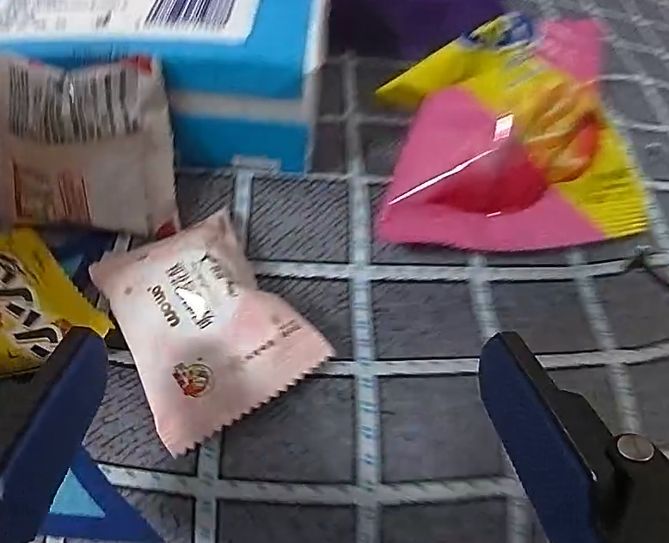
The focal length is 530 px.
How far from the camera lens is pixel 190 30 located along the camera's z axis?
15.7 centimetres

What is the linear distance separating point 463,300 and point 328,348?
0.175 feet

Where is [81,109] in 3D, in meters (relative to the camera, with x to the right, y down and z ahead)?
(-0.081, -0.050, 0.150)

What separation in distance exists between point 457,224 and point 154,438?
118 millimetres

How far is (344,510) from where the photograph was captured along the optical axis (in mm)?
136

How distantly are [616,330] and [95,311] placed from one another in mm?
179

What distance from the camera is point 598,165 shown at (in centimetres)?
17.4

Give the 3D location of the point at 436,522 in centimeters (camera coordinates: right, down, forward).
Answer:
(2.9, 7.1, 13.5)

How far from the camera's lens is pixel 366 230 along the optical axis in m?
0.19

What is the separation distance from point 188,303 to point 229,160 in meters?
0.07

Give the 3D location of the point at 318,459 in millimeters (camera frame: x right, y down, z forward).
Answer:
(-4, 53, 143)

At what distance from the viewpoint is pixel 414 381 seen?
0.519ft

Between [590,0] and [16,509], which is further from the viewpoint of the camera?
[590,0]

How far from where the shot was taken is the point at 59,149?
15.5 centimetres

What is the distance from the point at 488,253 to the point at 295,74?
0.09 m

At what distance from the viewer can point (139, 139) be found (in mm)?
165

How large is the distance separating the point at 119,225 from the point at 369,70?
0.14 meters

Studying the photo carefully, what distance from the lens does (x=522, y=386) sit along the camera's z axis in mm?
92

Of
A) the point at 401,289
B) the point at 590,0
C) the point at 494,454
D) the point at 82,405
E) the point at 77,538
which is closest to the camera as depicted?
the point at 82,405

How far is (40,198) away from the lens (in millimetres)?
168

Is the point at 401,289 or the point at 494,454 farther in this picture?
the point at 401,289

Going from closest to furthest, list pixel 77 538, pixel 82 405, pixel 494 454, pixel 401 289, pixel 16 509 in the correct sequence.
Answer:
pixel 16 509 → pixel 82 405 → pixel 77 538 → pixel 494 454 → pixel 401 289

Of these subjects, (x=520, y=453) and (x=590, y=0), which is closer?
(x=520, y=453)
